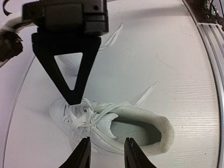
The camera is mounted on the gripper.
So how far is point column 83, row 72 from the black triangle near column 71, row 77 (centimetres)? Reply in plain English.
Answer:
The distance of point column 83, row 72 from the black triangle near column 71, row 77 is about 25.1 cm.
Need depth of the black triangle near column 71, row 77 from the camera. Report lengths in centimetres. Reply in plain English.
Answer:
The z-distance from the camera to the black triangle near column 71, row 77 is 35.7 cm.
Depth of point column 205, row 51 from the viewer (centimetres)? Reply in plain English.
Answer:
Point column 205, row 51 has a depth from the camera of 24.3 cm.
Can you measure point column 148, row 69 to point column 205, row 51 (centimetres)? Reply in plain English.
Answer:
distance from point column 148, row 69 to point column 205, row 51 is roughly 17.7 cm
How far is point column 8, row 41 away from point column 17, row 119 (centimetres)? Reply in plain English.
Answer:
The segment joining point column 8, row 41 and point column 17, row 119 has a length of 43.7 cm.
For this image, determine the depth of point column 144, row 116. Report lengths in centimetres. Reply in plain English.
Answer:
Looking through the camera, point column 144, row 116 is about 15.7 cm away.
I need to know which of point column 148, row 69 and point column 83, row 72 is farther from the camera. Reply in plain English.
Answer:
Comparing point column 83, row 72 and point column 148, row 69, the more distant object is point column 148, row 69.
